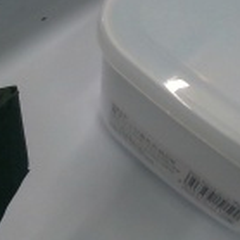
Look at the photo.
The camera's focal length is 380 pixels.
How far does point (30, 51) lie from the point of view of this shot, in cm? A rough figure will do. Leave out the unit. 21
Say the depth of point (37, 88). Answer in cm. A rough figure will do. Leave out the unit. 19
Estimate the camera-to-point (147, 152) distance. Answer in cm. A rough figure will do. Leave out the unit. 16
